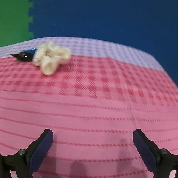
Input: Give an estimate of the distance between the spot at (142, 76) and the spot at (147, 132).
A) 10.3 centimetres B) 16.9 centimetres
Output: B) 16.9 centimetres
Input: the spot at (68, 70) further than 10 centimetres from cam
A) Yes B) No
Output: A) Yes
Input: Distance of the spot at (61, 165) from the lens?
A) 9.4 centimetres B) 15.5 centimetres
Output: A) 9.4 centimetres
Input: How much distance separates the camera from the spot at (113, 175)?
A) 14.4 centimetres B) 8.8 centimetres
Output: B) 8.8 centimetres
